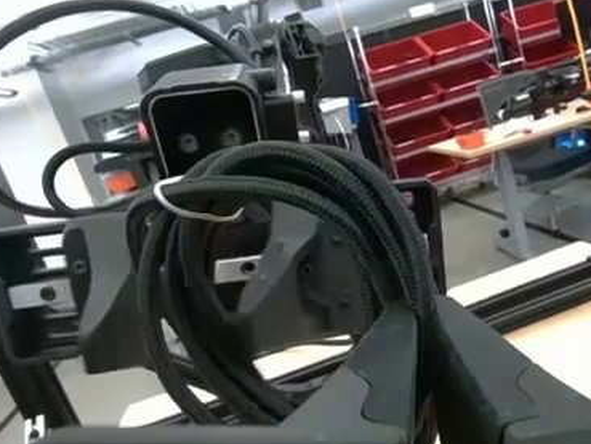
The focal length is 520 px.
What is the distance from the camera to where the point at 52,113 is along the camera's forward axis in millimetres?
4411

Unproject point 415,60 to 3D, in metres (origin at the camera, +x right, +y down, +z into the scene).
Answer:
(0.852, -1.140, 3.580)

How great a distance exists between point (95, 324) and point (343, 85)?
3704mm

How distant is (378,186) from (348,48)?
381.6 centimetres

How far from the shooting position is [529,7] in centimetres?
356.3

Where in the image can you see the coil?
[313,215]

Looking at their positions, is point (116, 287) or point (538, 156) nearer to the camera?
point (116, 287)

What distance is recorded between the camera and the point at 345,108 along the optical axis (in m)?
3.52

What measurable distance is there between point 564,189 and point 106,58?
3678 millimetres

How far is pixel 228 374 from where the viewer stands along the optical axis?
129 mm

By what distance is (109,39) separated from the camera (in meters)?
4.34

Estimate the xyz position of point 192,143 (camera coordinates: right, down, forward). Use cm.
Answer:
(-4.4, -3.5, 23.8)

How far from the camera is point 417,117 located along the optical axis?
3614 millimetres

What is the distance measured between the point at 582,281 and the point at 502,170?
209.0 cm

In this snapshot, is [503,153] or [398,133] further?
[398,133]

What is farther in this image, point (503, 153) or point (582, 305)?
point (503, 153)

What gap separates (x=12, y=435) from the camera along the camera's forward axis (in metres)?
2.78

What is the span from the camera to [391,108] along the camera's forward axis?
3612 millimetres
